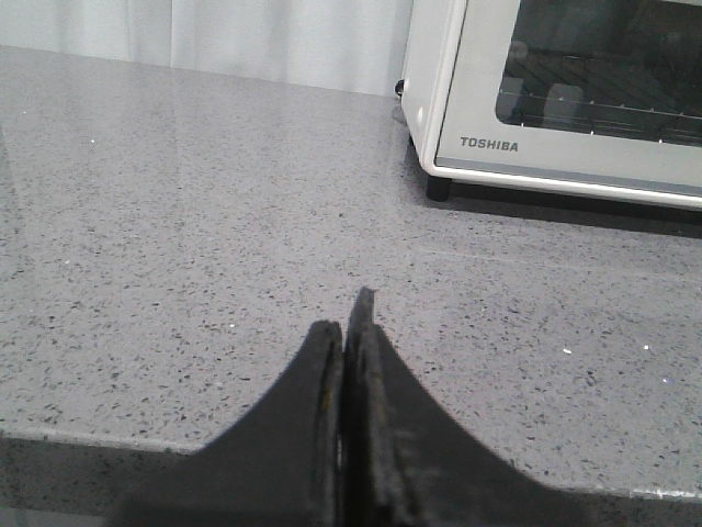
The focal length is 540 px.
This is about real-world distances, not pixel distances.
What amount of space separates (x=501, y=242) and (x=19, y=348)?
0.910ft

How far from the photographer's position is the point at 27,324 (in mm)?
231

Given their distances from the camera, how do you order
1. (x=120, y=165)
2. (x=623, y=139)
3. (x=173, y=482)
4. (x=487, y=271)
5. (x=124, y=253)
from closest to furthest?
(x=173, y=482) < (x=124, y=253) < (x=487, y=271) < (x=623, y=139) < (x=120, y=165)

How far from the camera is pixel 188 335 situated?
9.32 inches

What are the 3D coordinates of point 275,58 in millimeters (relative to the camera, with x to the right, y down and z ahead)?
(-104, -247, 740)

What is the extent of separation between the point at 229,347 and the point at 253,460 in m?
0.174

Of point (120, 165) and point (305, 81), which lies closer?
point (120, 165)

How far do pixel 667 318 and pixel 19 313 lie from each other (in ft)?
1.058

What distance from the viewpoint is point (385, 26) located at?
28.41 inches

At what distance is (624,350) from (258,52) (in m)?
0.621

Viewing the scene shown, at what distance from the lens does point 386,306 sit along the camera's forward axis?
275 mm

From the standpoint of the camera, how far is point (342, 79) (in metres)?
0.752

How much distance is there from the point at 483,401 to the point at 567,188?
0.204m

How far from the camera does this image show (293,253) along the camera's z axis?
314 mm

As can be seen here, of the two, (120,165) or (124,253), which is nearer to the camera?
(124,253)

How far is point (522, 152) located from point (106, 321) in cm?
28.8

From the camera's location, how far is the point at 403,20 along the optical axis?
718mm

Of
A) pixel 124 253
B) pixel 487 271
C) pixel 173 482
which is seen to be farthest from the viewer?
pixel 487 271

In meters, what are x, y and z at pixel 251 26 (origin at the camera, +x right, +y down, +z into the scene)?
(-0.134, -0.283, 0.722)

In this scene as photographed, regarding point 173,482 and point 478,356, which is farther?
point 478,356

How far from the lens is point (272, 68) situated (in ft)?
2.446

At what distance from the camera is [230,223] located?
34.0 cm

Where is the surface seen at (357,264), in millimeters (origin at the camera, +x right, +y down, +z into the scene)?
(3, 14, 311)
